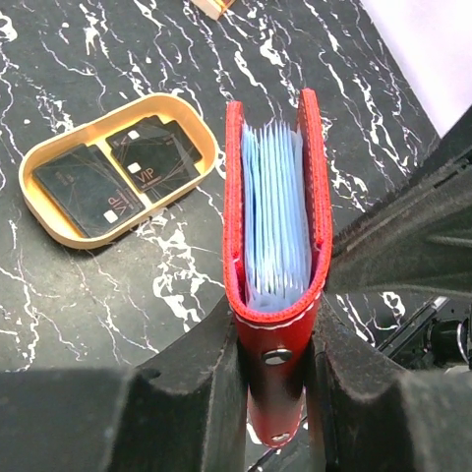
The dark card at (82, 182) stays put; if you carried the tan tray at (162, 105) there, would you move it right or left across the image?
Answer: left
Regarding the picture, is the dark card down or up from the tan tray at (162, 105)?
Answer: down
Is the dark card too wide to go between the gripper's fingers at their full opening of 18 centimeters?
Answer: no
